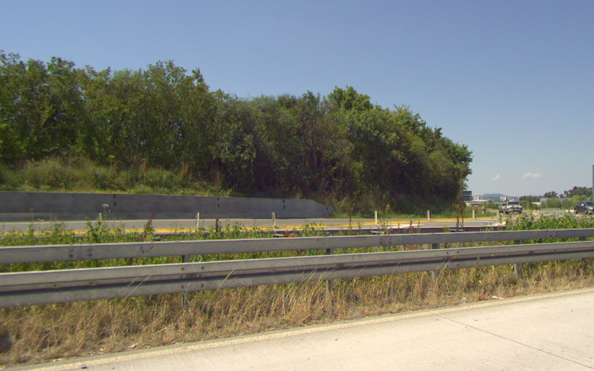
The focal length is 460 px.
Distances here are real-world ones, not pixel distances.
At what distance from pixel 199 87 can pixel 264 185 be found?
266 inches

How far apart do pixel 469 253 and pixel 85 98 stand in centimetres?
2037

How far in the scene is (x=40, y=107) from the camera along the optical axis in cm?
2261

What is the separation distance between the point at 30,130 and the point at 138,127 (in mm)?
5278

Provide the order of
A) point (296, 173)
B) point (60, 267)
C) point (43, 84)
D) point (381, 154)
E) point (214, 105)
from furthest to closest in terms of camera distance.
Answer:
point (381, 154)
point (296, 173)
point (214, 105)
point (43, 84)
point (60, 267)

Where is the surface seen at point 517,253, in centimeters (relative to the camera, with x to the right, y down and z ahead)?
(381, 113, 766)

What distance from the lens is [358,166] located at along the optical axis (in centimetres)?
3518

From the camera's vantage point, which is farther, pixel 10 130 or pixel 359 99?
pixel 359 99

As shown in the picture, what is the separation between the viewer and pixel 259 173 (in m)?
26.7

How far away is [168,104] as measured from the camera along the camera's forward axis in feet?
84.4

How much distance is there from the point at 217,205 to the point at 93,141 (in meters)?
6.40

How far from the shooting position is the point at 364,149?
3615 centimetres

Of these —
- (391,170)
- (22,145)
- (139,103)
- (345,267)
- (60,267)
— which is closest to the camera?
(60,267)

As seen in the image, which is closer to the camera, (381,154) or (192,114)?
(192,114)

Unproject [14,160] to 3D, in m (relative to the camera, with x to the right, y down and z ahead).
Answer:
(-11.97, -1.01, 20.05)

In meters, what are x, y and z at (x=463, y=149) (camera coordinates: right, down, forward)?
(25.37, -5.27, 68.41)

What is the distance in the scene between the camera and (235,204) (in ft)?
80.2

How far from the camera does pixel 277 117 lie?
28.3 m

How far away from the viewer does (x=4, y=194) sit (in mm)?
18034

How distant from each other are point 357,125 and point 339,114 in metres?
1.77

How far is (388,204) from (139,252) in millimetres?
32066

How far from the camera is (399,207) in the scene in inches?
1403

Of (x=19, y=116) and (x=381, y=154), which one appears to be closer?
(x=19, y=116)
